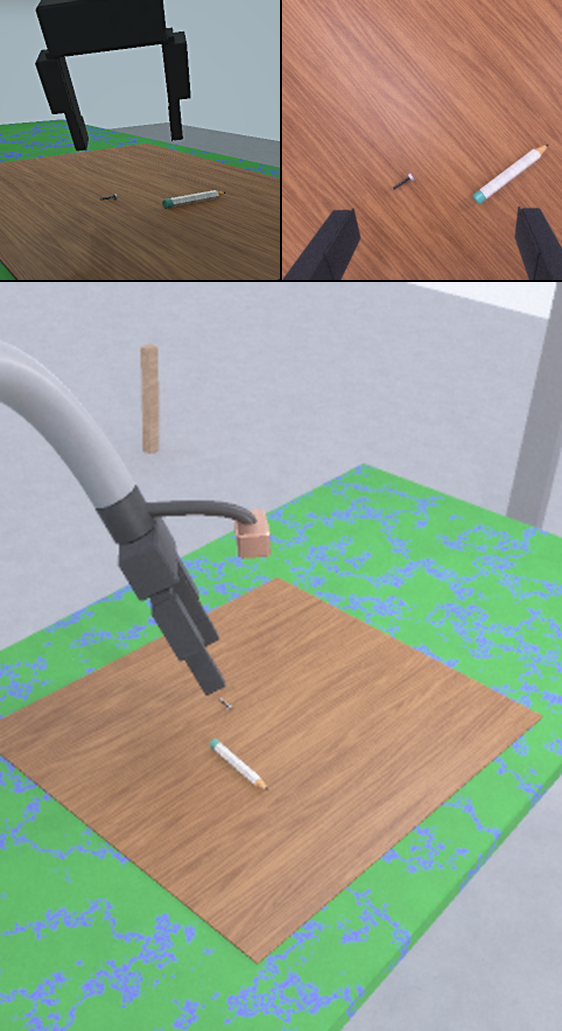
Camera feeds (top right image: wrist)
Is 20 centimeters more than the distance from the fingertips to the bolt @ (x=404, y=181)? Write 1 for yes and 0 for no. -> 1
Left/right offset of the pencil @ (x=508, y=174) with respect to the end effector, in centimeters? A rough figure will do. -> From here, 6 centimeters to the right.
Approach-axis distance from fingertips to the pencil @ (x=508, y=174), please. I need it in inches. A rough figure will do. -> Roughly 3 inches.
